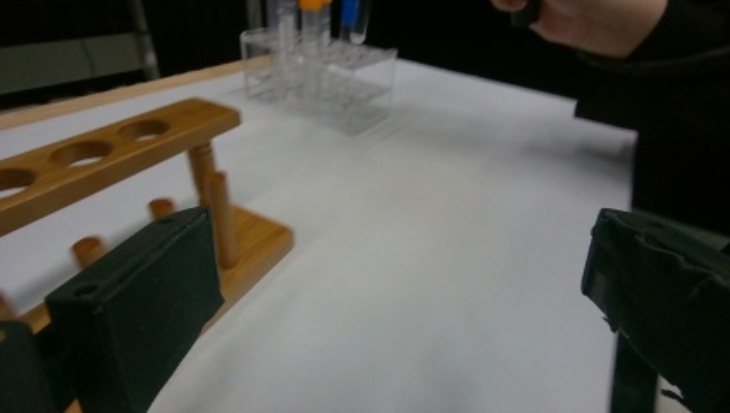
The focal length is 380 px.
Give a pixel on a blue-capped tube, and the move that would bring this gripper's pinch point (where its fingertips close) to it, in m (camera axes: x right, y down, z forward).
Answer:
(350, 18), offset (-0.024, -0.197, 0.259)

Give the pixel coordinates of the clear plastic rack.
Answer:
(322, 73)

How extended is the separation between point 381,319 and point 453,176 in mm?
176

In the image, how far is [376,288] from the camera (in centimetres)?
22.1

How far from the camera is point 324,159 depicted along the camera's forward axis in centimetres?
34.5

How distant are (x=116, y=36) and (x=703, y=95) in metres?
1.88

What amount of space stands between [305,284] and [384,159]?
17.2 cm

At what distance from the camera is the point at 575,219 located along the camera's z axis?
0.965 ft

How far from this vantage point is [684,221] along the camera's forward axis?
1.19 m

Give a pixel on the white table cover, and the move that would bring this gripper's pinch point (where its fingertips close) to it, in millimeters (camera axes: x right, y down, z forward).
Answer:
(448, 233), offset (50, 11, 156)

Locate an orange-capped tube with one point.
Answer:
(312, 18)

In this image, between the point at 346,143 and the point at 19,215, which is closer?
the point at 19,215

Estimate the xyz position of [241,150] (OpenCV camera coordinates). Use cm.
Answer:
(-11.4, -5.2, 34.6)

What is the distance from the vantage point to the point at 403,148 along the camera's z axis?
376mm

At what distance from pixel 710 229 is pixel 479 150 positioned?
1253 millimetres

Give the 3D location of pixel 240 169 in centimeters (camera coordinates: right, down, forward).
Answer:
(-10.6, -3.2, 31.8)

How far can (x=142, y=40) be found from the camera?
156.4 centimetres

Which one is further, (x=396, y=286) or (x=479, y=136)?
(x=479, y=136)

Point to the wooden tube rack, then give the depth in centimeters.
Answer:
[119,164], 15.3 centimeters

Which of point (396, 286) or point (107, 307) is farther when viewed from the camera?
point (396, 286)

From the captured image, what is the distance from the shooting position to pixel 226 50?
2.44 meters

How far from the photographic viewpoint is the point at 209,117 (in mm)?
194
